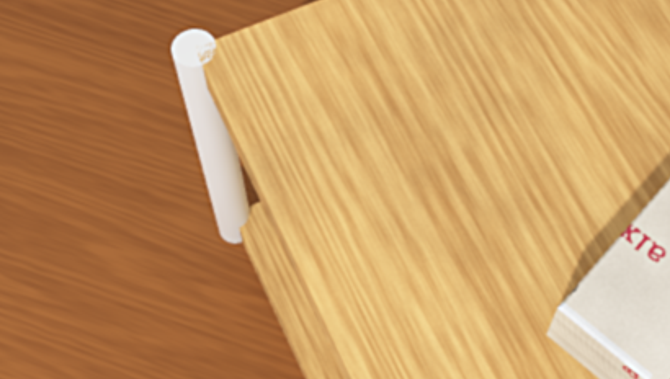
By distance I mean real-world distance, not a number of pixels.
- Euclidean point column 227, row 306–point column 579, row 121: 21.8 cm
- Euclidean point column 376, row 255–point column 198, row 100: 10.2 cm
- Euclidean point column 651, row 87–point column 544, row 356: 11.1 cm
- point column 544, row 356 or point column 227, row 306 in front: point column 544, row 356
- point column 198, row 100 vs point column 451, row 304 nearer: point column 451, row 304
